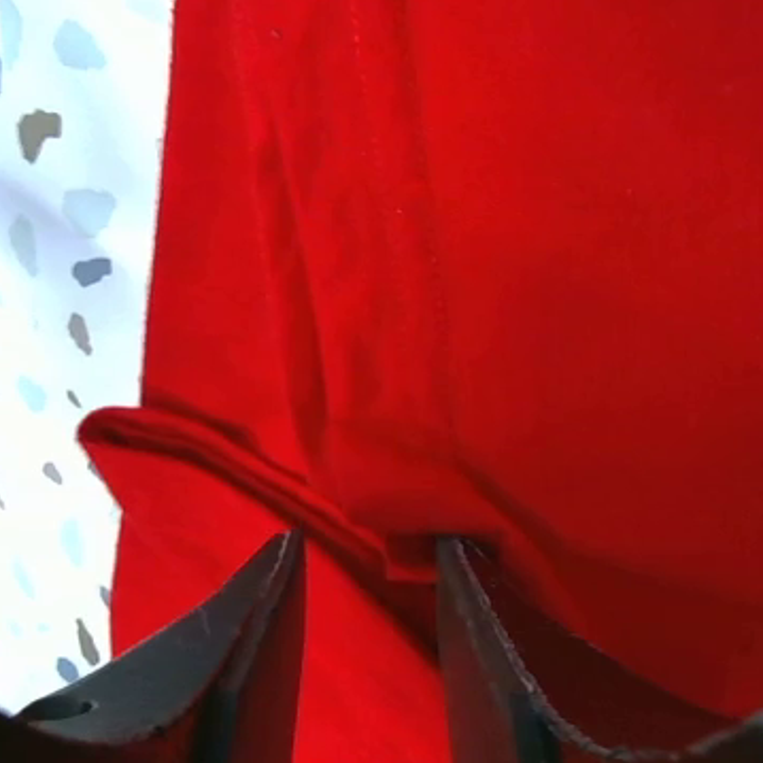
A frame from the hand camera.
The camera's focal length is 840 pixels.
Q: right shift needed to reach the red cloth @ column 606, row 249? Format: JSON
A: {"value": true}
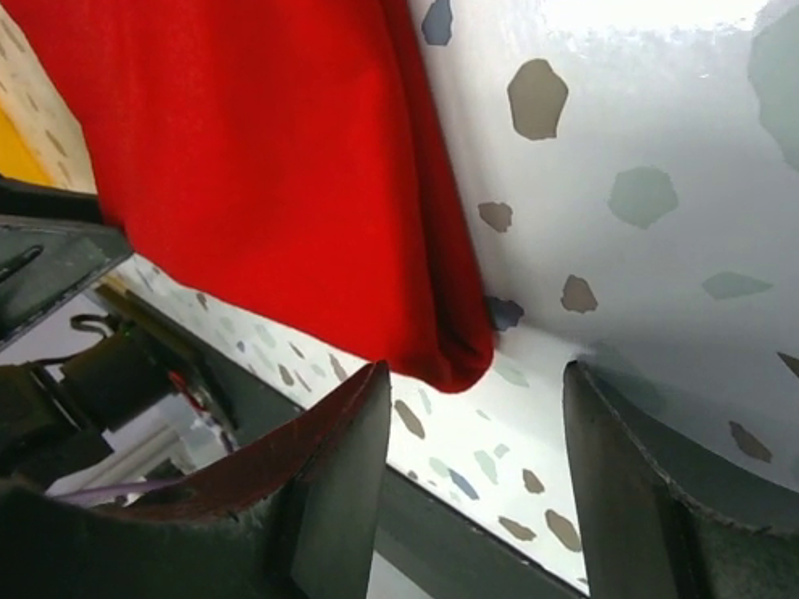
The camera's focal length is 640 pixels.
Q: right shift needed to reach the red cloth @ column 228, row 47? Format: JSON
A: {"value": false}
